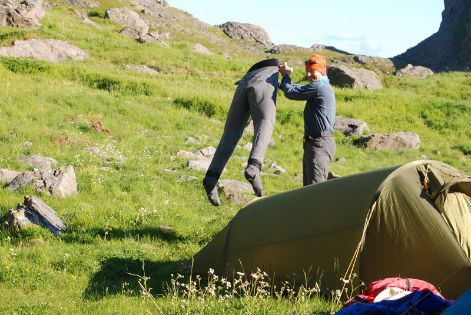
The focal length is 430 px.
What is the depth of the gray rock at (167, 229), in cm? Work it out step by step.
Endpoints: (157, 227), (175, 231)
Real span ≈ 32.2 cm
Span in the image = sqrt((175 - 157)^2 + (231 - 227)^2) = 18 px
Distance = focal length * real span / span in the image = 430 * 32.2 / 18 = 769.2 cm
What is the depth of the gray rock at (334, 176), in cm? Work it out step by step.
Endpoints: (327, 179), (340, 176)
Real span ≈ 33.2 cm
Span in the image = sqrt((340 - 327)^2 + (179 - 176)^2) = 13 px
Distance = focal length * real span / span in the image = 430 * 33.2 / 13 = 1098.2 cm
